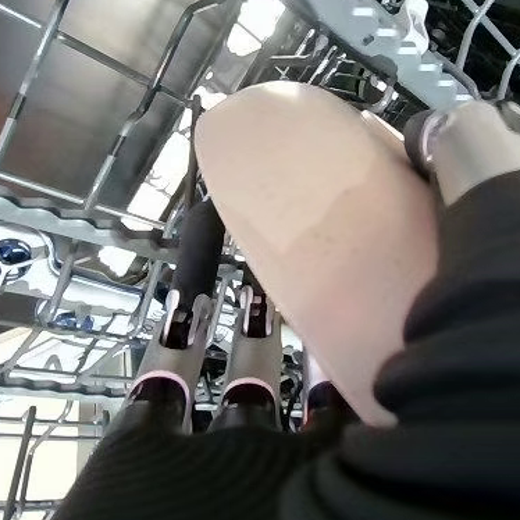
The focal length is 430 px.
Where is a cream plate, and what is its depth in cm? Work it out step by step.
Position in the image: (307, 230)
Endpoints: (262, 287), (425, 185)
Apparent span = sqrt((425 - 262)^2 + (287 - 185)^2) = 192 px
True span: about 3.7 cm
Distance from the camera = focal length * true span / apparent span = 430 * 3.7 / 192 = 8.3 cm
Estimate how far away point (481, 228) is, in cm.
6.1
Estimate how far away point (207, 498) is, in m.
0.056
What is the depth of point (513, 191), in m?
0.063
